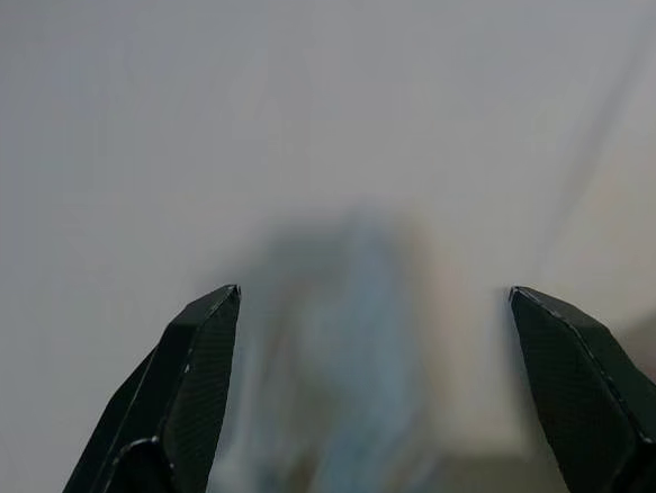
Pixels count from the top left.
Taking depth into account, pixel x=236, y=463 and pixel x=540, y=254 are 9.1 cm apart.
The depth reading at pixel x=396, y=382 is 10.6 cm.
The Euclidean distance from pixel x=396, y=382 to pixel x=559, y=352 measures 3.7 cm.
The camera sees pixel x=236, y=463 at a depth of 10.8 cm.
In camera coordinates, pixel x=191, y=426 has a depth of 7.6 cm.
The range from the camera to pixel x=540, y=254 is 11.6 cm.
